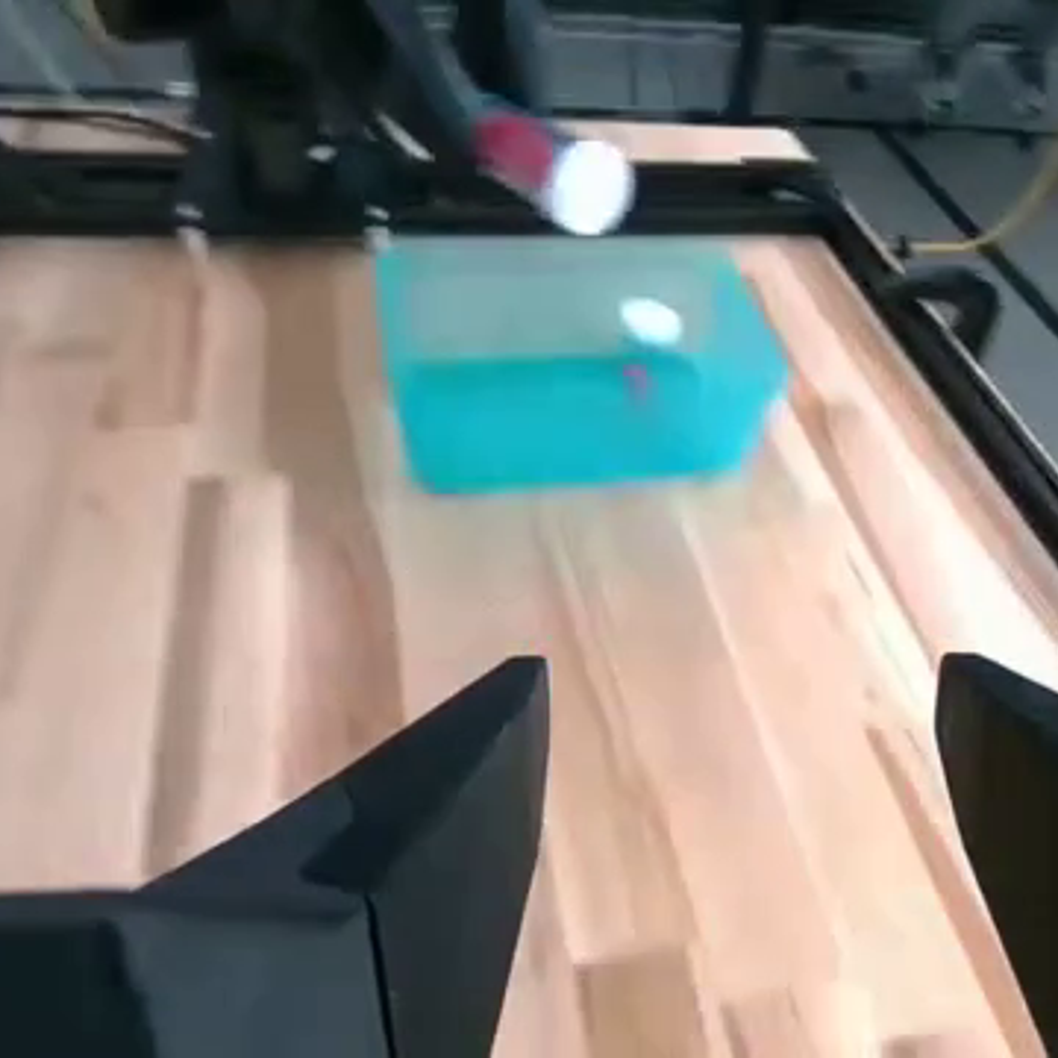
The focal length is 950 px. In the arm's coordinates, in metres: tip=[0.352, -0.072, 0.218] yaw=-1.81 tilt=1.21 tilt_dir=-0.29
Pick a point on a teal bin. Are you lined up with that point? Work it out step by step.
Teal bin: pixel (574, 365)
Where the gripper would land if lowered straight down: below the picture
Error right in the picture ≈ -0.031 m
Error up in the picture ≈ 0.293 m
Picture right, in the arm's axes = (cos(yaw), sin(yaw)) = (cos(-1.81), sin(-1.81)) = (-0.237, -0.972)
Picture up, in the arm's axes = (-sin(yaw), cos(yaw)) = (0.972, -0.237)
Move = error right × picture right + error up × picture up = -0.031 × (-0.237, -0.972) + 0.293 × (0.972, -0.237) = (0.292, -0.039) m
Target = tip + move = (0.352, -0.072) + (0.292, -0.039) = (0.644, -0.111) m
Distance to move = √(0.292² + (-0.039)²) = 0.295 m
Lined up (within 0.02 m)? 0.295 ≥ 0.02, so no
